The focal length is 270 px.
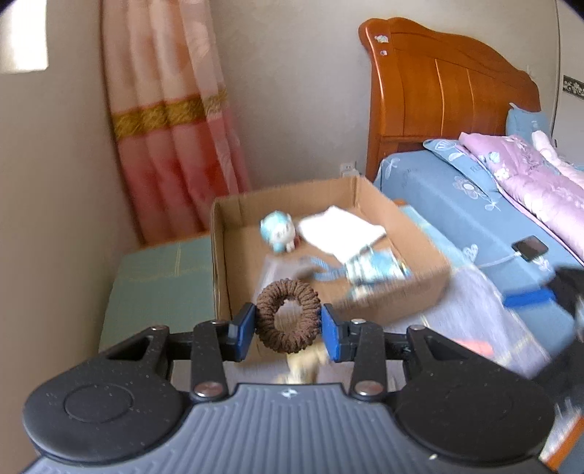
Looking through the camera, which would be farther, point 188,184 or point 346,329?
point 188,184

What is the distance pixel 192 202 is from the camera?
2.215ft

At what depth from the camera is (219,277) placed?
28.6 centimetres

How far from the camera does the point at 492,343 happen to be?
0.25m

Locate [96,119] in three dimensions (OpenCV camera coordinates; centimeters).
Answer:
(-41.1, -26.9, 42.5)

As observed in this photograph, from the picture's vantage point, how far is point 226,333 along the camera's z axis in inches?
4.23

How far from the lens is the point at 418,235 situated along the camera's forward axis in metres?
0.32

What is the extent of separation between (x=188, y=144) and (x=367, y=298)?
563 millimetres

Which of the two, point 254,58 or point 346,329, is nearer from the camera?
point 346,329

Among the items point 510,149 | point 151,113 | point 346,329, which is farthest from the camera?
point 510,149

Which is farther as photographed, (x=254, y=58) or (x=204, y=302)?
(x=254, y=58)

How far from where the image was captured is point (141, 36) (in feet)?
1.36

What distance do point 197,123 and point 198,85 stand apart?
9.8cm

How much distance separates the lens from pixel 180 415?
0.159 feet

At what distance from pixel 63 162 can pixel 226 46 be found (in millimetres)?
806

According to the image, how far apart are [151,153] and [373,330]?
64.9 cm

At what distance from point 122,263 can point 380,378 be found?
464 mm

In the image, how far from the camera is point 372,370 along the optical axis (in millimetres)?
68

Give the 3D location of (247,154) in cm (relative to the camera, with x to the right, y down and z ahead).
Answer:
(-17.1, -37.7, 107.9)

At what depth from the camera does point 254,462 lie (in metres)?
0.04

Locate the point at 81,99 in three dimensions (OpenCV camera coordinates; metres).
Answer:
(-0.394, -0.278, 0.346)

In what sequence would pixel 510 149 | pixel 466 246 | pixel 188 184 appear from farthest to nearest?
pixel 510 149 > pixel 466 246 > pixel 188 184

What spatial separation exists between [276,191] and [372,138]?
83.7 cm
